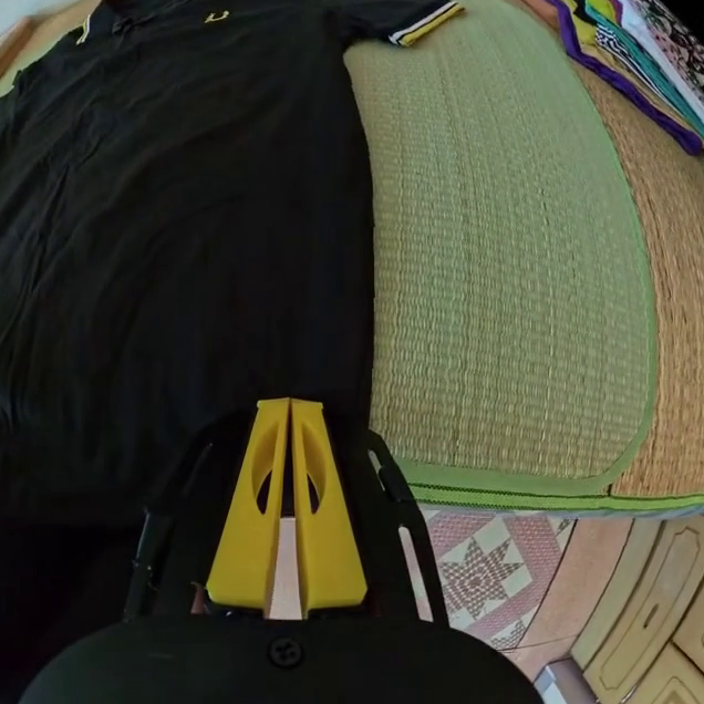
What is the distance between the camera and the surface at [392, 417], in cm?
18.4 cm from the camera.
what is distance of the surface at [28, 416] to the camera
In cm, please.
Maybe 14.8 cm.
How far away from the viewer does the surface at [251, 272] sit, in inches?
The depth is 7.5 in.
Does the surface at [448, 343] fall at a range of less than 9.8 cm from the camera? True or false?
False.
